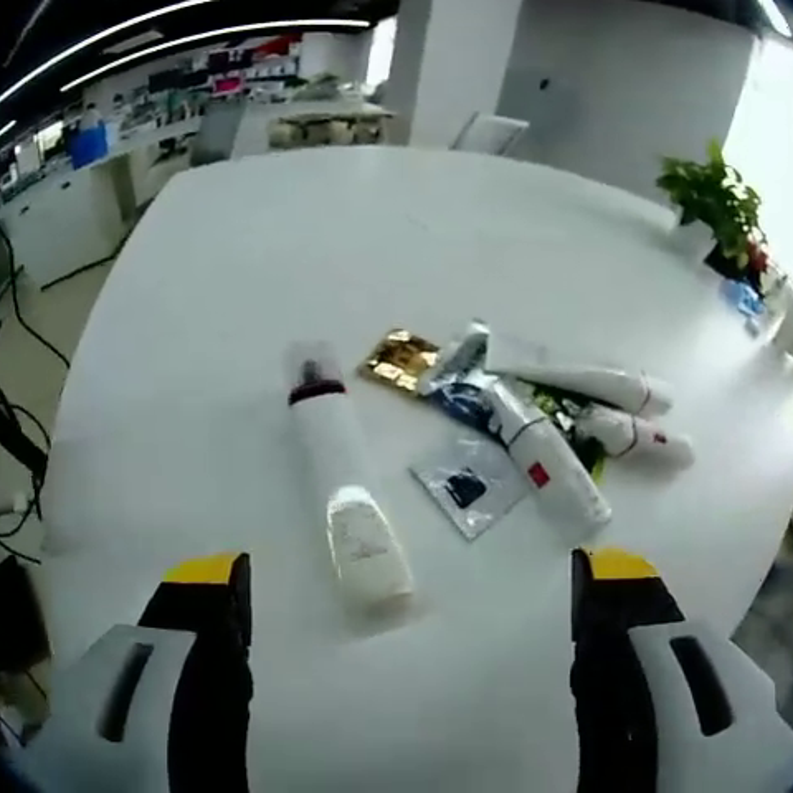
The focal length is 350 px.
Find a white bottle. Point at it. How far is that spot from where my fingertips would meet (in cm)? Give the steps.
Where the fingertips would meet: pixel (394, 540), depth ≈ 12.4 cm
White bottle: pixel (370, 562), depth ≈ 14.9 cm
Forward = object depth - fingertip depth = 14.9 - 12.4 = 2.5 cm
Right of the fingertips ≈ -1.1 cm
Down from the fingertips ≈ 2.1 cm
Straight-line distance = sqrt(forward^2 + right^2 + down^2) = sqrt(2.5^2 + (-1.1)^2 + 2.1^2) = 3.4 cm
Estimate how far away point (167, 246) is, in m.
0.366
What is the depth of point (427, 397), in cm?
25.7
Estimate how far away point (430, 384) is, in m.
0.262
